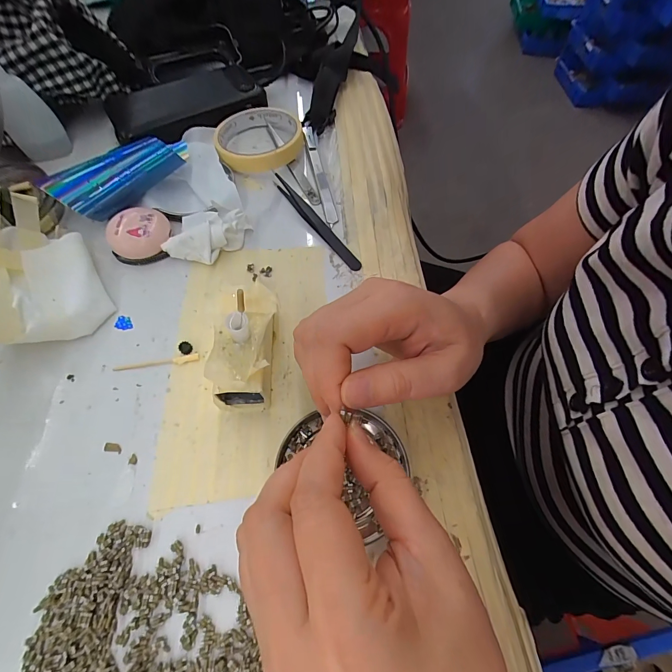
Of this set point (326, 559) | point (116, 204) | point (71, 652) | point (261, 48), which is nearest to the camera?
point (326, 559)

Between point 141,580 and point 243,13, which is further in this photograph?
point 243,13

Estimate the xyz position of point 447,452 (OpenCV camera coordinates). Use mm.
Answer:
(72, 75, 220)

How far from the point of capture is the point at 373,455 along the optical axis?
0.143 meters

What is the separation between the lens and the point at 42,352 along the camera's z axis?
247 millimetres

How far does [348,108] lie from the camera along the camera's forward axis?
0.382m

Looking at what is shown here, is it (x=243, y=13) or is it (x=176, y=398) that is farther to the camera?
(x=243, y=13)

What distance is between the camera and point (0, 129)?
33.0 centimetres

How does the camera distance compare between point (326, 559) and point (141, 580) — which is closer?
point (326, 559)

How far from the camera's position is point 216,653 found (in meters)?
0.171

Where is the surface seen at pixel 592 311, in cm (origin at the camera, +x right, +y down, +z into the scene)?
(17.0, -1.6, 22.9)

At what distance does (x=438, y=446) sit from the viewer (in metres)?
0.222

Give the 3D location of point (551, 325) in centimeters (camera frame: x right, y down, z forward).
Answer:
(16.7, -0.8, 26.8)

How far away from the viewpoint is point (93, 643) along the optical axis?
17.0 centimetres

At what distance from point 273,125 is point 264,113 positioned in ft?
0.047

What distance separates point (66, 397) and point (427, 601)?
25.0 cm

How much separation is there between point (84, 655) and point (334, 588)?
167 mm

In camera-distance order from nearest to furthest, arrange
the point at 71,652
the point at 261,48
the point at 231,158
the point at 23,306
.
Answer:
1. the point at 71,652
2. the point at 23,306
3. the point at 231,158
4. the point at 261,48

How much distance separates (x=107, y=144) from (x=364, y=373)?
0.375 m

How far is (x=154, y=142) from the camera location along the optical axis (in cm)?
28.6

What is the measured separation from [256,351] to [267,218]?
15.6 centimetres

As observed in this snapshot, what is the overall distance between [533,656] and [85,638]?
230 millimetres

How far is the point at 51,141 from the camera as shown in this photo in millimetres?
347
